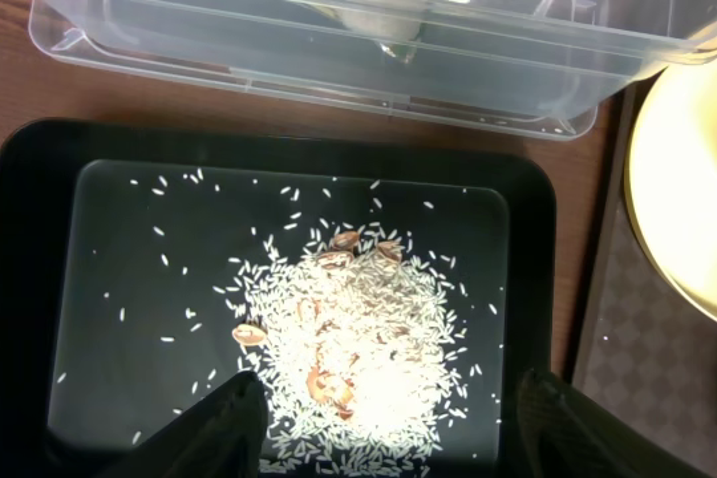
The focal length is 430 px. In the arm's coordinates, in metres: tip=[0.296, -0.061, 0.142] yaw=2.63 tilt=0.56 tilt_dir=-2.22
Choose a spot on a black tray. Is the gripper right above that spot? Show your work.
Black tray: at (76, 247)
Spot straight below the gripper: (363, 326)
Gap right in the image ≈ -0.159 m
Gap up in the image ≈ 0.043 m
Image right, in the arm's axes = (cos(yaw), sin(yaw)) = (cos(2.63), sin(2.63)) = (-0.872, 0.490)
Image up, in the arm's axes = (-sin(yaw), cos(yaw)) = (-0.490, -0.872)
Move = gap right · image right + gap up · image up = -0.159 · (-0.872, 0.490) + 0.043 · (-0.490, -0.872) = (0.118, -0.115) m
New position = tip + move = (0.296, -0.061) + (0.118, -0.115) = (0.414, -0.176) m
Length of the move = √(0.118² + (-0.115)²) = 0.165 m
Lined up (within 0.02 m)? 0.165 ≥ 0.02, so no
